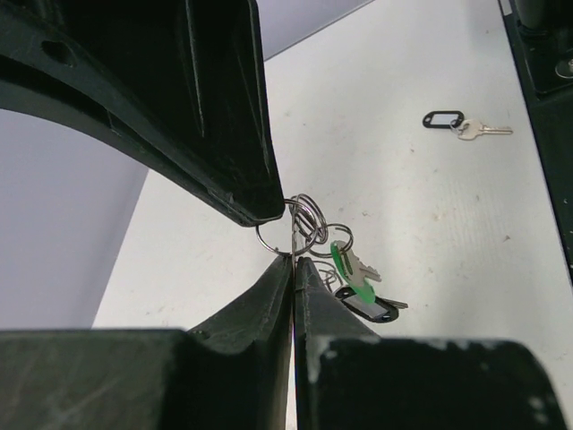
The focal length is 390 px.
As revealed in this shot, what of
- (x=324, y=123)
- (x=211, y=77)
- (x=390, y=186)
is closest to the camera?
(x=211, y=77)

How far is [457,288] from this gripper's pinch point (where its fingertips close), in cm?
23.5

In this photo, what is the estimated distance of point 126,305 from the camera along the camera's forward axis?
649 millimetres

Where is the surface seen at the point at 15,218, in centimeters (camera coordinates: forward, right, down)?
(66.9, -45.2, 0.6)

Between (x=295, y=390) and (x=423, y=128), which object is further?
(x=423, y=128)

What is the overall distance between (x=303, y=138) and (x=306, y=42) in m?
0.24

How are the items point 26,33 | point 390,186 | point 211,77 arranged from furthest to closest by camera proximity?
point 390,186 > point 211,77 > point 26,33

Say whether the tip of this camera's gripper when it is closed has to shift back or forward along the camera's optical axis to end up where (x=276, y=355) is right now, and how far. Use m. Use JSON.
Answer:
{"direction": "back", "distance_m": 0.069}

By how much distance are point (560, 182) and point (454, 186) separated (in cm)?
9.1

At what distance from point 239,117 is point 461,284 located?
0.27 meters

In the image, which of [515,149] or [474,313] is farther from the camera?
[515,149]

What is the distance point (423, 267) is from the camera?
0.36 m

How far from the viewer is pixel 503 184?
0.35 metres

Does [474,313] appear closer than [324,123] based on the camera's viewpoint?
Yes

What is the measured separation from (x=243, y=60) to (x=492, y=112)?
0.34m

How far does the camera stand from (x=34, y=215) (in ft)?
2.28

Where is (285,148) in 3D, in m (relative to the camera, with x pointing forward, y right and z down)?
(0.584, -0.001, -0.100)

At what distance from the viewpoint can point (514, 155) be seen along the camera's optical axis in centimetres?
35.3

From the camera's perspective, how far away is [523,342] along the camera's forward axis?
10.97 inches

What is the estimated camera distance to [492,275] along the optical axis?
0.32 meters

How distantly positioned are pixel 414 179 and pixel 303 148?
7.54 inches

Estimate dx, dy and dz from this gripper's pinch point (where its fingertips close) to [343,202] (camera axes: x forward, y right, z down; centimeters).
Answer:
(31.0, 6.4, -3.3)

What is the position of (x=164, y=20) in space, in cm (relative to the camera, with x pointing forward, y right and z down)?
(12.7, -3.9, -6.2)

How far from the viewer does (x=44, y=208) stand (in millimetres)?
708

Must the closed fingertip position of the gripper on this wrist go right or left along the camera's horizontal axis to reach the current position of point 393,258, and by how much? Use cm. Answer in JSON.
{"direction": "right", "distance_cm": 10.4}

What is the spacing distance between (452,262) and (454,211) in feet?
0.17

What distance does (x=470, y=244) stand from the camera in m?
0.34
